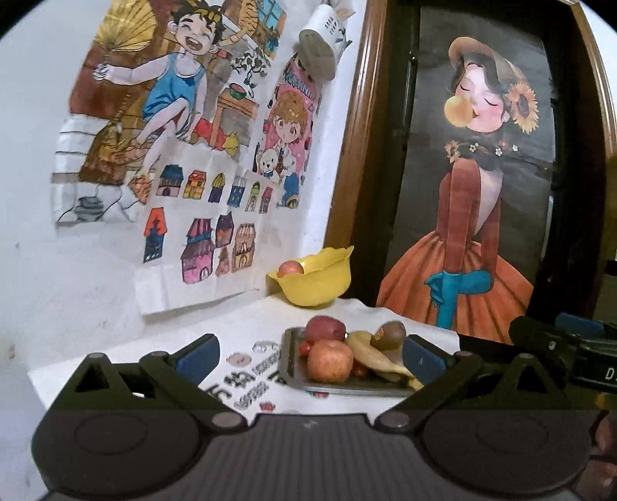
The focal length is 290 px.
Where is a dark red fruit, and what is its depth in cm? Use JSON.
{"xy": [326, 328], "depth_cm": 45.1}
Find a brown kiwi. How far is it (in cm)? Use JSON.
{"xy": [390, 334], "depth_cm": 45.9}
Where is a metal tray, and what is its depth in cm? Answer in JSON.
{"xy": [293, 370], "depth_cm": 40.4}
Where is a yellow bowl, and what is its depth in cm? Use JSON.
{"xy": [314, 283], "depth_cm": 64.0}
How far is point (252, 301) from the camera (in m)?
0.669
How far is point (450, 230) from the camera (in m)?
0.936
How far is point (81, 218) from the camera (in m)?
0.254
